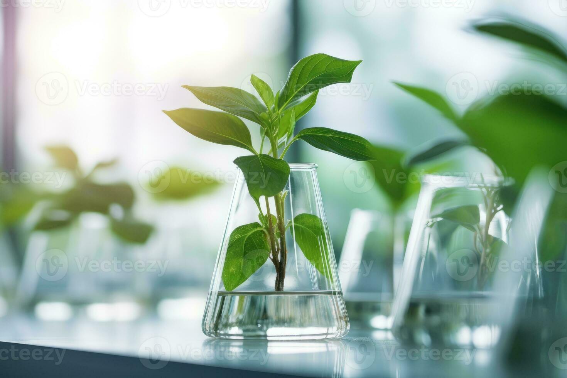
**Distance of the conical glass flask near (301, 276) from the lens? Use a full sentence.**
The conical glass flask near (301, 276) sits 43.1 cm from the camera.

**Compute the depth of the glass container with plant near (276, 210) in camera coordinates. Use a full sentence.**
Measured from the camera, the glass container with plant near (276, 210) is 44.4 cm away.

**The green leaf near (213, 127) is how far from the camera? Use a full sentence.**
In this image, the depth of the green leaf near (213, 127) is roughly 43.8 cm.

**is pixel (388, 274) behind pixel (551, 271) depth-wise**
yes

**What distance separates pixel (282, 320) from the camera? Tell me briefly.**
Pixel (282, 320) sits 42.2 cm from the camera.

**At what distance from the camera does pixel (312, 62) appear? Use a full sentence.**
In this image, the depth of pixel (312, 62) is roughly 44.2 cm.

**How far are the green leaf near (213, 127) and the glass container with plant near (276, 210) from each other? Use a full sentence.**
In the real scene, the green leaf near (213, 127) and the glass container with plant near (276, 210) are separated by 6.6 cm, point to point.

